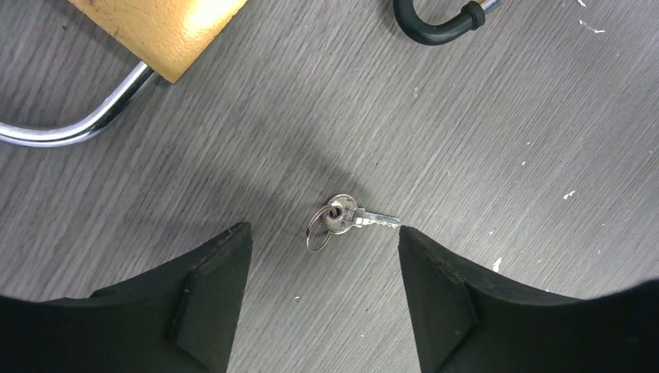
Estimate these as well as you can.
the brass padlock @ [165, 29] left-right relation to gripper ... Left
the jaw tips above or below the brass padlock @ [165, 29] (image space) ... Below
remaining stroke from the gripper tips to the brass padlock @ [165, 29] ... 2.3 centimeters
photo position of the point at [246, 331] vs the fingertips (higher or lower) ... Lower
